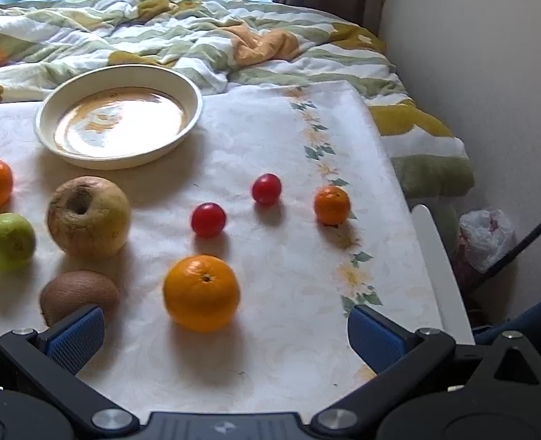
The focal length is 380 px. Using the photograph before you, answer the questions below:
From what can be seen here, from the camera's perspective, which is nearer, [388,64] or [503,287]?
[503,287]

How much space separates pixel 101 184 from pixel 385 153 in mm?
314

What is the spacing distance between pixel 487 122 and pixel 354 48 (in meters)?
0.458

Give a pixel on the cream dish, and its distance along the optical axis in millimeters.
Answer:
[49, 135], 368 millimeters

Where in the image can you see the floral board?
(269,364)

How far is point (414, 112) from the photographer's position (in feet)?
2.259

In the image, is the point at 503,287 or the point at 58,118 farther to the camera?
the point at 503,287

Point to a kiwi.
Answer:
(79,293)

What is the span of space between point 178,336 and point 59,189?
15.0cm

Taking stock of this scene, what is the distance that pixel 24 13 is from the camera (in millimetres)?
845

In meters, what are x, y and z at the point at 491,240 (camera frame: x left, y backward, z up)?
(-0.497, -0.755, -0.045)

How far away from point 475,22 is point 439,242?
81.3 centimetres

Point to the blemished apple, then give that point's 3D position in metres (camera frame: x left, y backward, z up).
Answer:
(88, 216), at (0.137, -0.267, 0.002)

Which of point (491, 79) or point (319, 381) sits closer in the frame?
point (319, 381)

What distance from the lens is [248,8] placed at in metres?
1.173

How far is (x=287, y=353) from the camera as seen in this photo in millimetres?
279

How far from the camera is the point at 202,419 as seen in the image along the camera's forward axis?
0.057 meters

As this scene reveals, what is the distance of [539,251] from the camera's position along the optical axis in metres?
0.664

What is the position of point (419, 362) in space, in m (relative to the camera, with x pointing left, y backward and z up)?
(-0.034, -0.077, -0.031)

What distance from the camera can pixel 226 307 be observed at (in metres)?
0.262

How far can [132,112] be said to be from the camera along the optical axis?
1.414 ft
